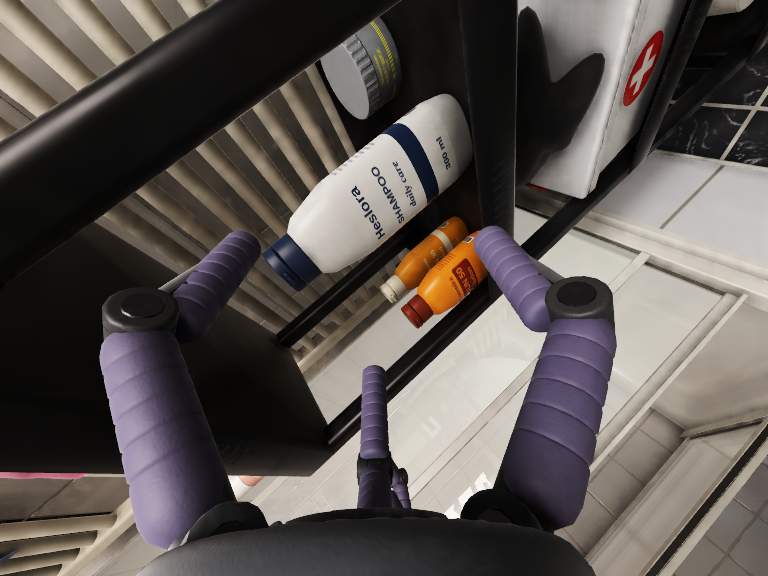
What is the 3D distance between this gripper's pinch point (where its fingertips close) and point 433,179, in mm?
148

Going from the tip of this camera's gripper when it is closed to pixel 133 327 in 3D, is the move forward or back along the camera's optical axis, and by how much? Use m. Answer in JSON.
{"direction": "back", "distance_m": 0.070}

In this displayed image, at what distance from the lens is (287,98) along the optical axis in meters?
0.314

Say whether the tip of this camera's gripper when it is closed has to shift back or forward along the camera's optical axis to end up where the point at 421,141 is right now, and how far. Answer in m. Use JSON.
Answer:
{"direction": "forward", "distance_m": 0.083}

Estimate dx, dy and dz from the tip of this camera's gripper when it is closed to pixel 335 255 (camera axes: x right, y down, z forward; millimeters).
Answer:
(-33, -30, 89)

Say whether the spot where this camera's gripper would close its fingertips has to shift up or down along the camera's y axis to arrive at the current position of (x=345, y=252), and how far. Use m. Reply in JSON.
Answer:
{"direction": "up", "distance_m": 0.033}

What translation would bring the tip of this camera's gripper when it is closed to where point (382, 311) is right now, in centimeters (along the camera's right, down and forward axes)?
(0.2, 6.0, 60.2)

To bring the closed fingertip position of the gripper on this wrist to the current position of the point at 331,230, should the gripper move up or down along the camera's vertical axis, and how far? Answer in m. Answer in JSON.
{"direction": "up", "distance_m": 0.048}

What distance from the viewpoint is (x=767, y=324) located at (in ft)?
1.956

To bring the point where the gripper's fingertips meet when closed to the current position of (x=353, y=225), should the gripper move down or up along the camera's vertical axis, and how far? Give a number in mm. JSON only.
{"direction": "up", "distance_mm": 53}

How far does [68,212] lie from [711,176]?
3.270 feet

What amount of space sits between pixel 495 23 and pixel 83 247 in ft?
1.053

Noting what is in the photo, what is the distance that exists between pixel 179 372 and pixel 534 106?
0.372m

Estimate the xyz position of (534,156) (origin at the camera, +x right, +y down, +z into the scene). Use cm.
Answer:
(18.1, -15.9, 32.6)

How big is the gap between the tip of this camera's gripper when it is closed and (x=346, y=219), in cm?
9.9

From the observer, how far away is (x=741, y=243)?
1.657ft

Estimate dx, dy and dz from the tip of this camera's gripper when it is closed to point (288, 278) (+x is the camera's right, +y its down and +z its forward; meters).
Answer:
(-0.066, -0.011, 0.076)

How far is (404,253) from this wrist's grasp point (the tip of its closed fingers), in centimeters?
44.4

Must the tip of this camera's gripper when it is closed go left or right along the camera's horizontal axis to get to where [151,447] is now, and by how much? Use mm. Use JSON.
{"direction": "left", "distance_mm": 36}

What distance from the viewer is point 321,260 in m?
0.217
